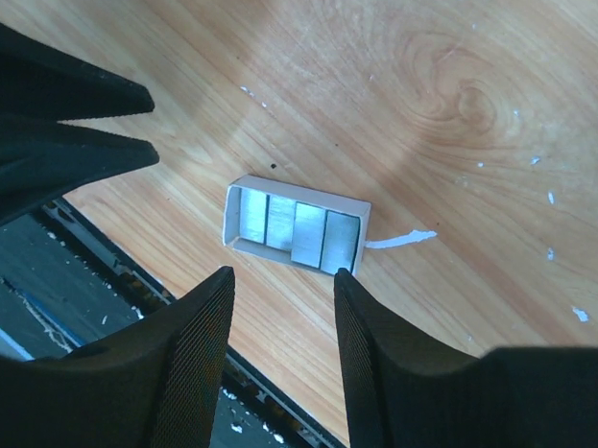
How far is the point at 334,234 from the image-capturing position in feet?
0.516

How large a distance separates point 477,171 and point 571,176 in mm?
28

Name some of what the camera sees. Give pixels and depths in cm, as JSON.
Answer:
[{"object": "box", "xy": [299, 192], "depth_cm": 16.4}]

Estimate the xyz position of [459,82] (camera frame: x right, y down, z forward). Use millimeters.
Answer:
(52, -46, 132)

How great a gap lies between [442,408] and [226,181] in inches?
5.90

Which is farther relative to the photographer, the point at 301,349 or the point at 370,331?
the point at 301,349

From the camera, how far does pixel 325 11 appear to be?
138 mm

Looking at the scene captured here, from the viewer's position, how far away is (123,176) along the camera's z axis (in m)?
0.202

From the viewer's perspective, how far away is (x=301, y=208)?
0.159 meters

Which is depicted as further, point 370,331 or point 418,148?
point 418,148

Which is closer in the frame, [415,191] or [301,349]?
[415,191]

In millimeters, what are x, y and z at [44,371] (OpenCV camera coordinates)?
(-26, 15, 42)

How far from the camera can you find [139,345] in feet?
0.256

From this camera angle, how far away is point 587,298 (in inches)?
5.69

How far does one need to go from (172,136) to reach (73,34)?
6.2cm

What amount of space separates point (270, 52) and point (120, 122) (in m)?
0.083

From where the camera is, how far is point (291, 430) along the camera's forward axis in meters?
0.237

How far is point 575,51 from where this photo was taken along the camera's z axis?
0.118 m
